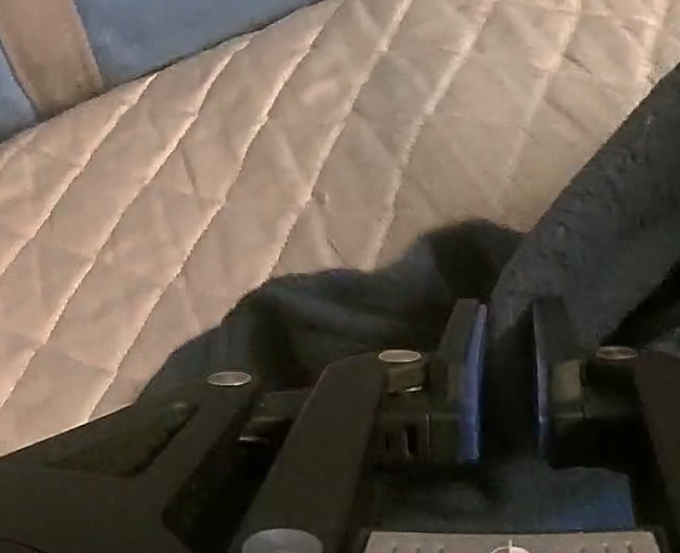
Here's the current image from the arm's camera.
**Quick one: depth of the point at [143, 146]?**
350 millimetres

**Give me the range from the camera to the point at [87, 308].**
303 millimetres

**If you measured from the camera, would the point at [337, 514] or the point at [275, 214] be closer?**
the point at [337, 514]

